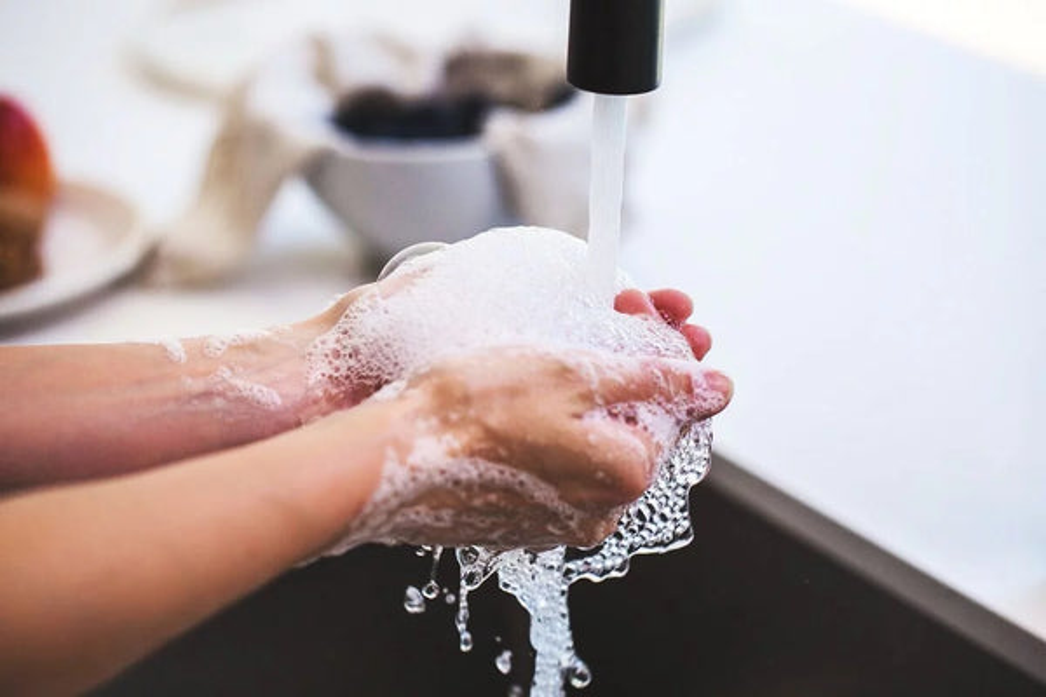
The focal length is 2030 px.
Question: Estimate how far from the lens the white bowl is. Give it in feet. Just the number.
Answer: 4.4

